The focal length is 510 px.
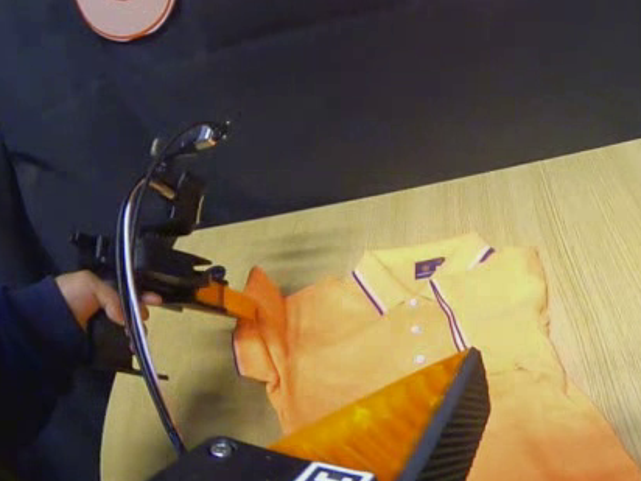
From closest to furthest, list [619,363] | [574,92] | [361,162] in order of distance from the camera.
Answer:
1. [619,363]
2. [574,92]
3. [361,162]

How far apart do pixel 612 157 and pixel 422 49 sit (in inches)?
12.61

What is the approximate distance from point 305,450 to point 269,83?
2.057 feet

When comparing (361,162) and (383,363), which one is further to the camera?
(361,162)

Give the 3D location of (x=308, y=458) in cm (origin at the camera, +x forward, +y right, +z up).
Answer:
(11.0, -1.0, -5.7)

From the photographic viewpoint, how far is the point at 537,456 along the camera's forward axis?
0.35 meters

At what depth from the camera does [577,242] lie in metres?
0.52

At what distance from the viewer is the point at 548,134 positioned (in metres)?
0.63

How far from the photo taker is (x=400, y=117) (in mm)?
658

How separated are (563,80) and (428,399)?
0.58 m

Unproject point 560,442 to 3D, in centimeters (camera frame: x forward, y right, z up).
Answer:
(34.6, 16.6, -19.4)

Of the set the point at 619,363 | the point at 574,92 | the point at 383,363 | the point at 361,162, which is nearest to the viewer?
the point at 619,363

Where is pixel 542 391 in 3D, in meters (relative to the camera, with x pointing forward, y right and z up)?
(0.390, 0.174, -0.154)

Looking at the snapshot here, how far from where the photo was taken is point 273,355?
56.3cm

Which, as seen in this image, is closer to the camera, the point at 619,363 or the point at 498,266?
the point at 619,363

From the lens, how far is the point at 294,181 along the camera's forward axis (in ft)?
2.60

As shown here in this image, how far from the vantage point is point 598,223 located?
52.0cm

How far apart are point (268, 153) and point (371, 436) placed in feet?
2.23

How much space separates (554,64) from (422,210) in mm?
293

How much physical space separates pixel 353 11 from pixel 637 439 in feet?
1.92

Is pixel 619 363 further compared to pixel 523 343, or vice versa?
pixel 523 343

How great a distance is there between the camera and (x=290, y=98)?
0.68 meters

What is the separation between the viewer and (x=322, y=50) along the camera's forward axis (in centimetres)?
60.7
